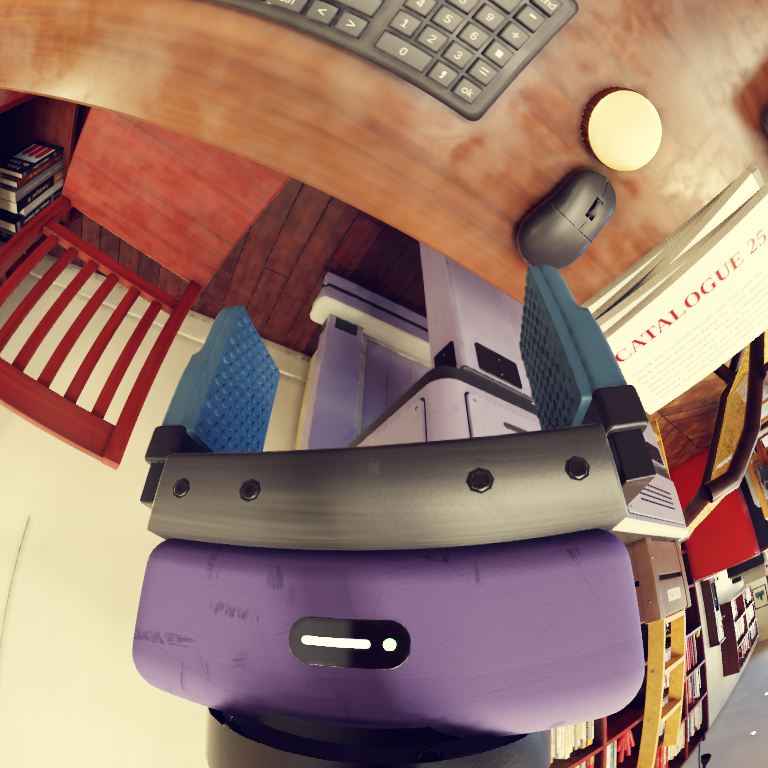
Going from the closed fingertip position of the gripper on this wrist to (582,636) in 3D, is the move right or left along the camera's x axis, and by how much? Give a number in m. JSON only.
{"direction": "right", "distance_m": 0.028}

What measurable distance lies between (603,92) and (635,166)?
73 millimetres

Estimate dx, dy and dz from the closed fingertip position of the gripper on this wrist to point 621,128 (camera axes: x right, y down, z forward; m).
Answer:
(0.192, -0.187, 0.083)

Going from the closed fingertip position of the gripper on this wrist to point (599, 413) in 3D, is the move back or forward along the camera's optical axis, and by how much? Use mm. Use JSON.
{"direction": "back", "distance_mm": 58}

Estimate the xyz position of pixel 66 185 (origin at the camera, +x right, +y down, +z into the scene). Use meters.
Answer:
(-0.643, -0.402, 0.492)

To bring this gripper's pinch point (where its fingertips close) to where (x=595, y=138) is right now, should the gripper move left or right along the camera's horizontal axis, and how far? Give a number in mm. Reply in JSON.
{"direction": "right", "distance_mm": 170}

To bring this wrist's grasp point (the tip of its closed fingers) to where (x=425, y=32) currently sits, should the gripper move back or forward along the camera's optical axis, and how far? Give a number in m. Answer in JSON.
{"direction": "forward", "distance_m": 0.043}

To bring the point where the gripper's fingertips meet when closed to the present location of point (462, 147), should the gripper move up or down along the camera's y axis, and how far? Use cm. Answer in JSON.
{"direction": "up", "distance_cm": 17.2}

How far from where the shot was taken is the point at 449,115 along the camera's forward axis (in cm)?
23.9

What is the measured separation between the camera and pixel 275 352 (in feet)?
4.840

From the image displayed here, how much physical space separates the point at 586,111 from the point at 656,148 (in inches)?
2.92

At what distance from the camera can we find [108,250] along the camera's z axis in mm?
1100

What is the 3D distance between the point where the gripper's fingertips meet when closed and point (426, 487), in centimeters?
7.8

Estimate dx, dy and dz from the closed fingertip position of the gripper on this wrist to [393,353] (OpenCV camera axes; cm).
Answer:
(2.9, -7.7, 107.9)

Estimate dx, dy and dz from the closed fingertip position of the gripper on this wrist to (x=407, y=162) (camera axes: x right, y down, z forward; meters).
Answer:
(0.018, -0.162, 0.144)

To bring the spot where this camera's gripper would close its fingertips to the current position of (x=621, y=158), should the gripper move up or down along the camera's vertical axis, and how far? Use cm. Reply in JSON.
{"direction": "up", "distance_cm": 17.0}

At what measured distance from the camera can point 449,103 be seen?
0.725 feet

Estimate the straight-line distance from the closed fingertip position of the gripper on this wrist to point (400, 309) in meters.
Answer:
1.147

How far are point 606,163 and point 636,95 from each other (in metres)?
0.069

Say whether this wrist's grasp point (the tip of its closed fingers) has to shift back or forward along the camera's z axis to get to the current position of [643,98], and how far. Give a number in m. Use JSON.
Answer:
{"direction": "forward", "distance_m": 0.057}
